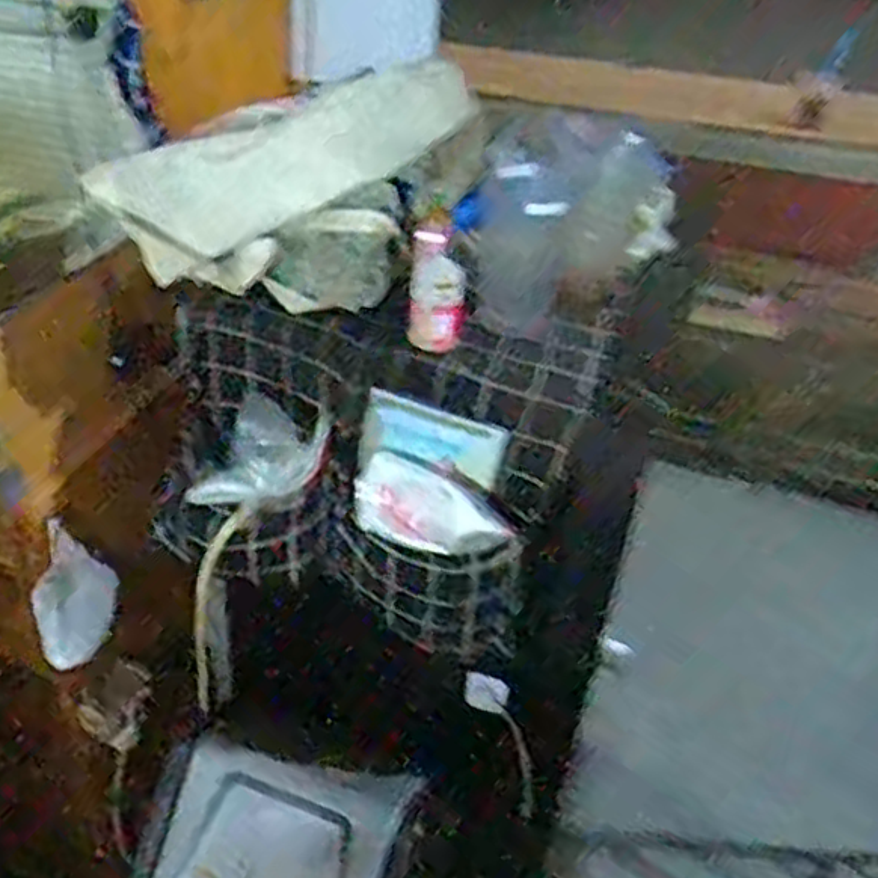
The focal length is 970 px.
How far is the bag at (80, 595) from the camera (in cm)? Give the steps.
Endpoints: (85, 546), (55, 670)
Physical span: about 13.8 cm
Span in the image = sqrt((85 - 55)^2 + (670 - 546)^2) = 128 px
Distance from the camera = focal length * physical span / span in the image = 970 * 13.8 / 128 = 104.6 cm
